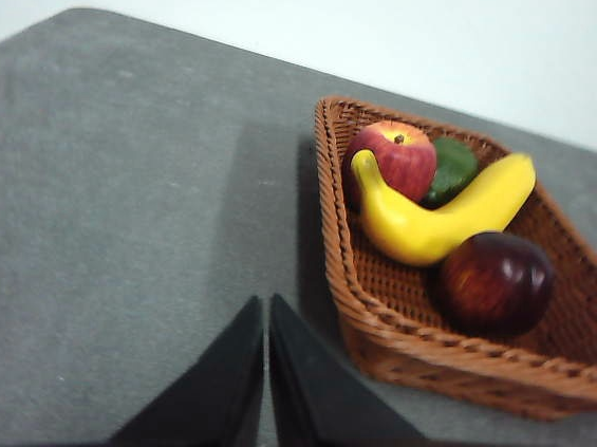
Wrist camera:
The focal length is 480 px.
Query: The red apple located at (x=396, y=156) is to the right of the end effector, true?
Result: yes
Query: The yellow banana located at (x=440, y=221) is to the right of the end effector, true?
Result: yes
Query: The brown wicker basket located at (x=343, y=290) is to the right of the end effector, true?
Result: yes
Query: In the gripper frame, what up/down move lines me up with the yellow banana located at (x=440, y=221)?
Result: The up/down move of the end effector in its own frame that lines it up with the yellow banana located at (x=440, y=221) is 6 cm down.
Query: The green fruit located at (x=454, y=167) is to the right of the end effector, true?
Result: yes
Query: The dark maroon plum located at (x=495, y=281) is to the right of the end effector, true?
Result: yes
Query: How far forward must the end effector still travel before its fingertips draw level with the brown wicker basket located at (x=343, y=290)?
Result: Roughly 9 cm ahead of the tips.
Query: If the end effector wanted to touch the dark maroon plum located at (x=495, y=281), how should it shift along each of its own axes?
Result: Go 13 cm right, 7 cm down and 14 cm forward.
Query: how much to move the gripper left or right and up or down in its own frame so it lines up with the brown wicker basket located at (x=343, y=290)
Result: Move 4 cm right and 5 cm down.
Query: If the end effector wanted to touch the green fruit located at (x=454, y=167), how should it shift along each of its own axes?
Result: Measured from the fingertips in the gripper frame, the green fruit located at (x=454, y=167) lies 15 cm right, 5 cm down and 27 cm forward.
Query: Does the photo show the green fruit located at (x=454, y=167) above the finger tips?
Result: Yes.
